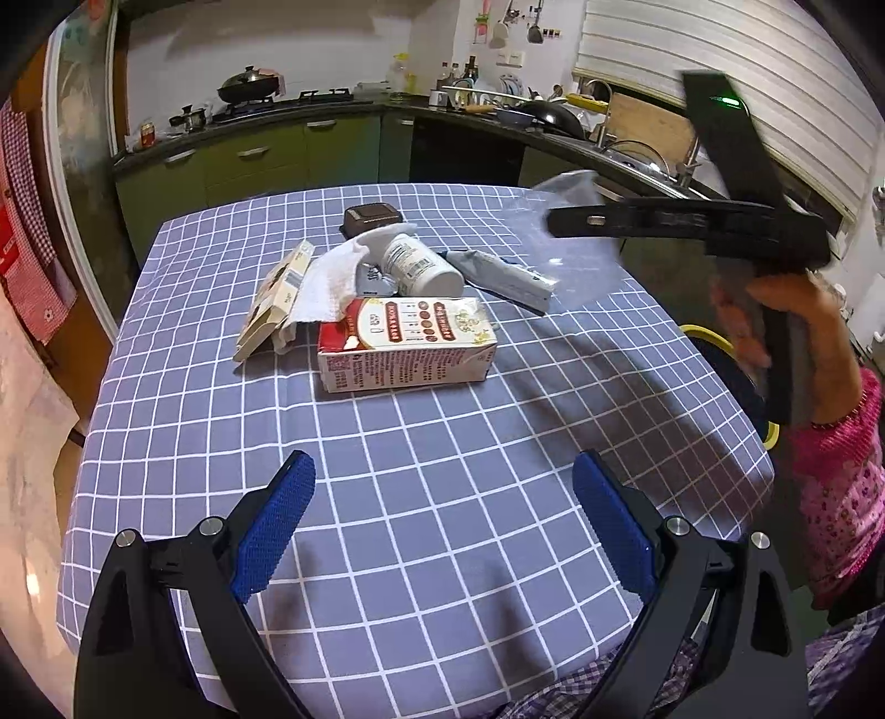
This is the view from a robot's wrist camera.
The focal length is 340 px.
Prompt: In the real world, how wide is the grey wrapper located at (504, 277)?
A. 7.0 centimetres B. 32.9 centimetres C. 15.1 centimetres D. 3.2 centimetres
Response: D

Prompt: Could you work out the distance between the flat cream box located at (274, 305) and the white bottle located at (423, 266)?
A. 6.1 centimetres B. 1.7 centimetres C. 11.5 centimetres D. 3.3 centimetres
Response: C

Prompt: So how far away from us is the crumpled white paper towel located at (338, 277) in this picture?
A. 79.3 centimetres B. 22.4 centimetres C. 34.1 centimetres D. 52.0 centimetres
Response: B

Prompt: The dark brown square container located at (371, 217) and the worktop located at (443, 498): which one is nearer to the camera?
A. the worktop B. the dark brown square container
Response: A

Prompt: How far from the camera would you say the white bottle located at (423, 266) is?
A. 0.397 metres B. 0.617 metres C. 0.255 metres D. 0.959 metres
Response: C

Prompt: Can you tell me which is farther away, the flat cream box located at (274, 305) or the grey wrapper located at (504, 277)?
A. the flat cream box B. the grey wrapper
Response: B

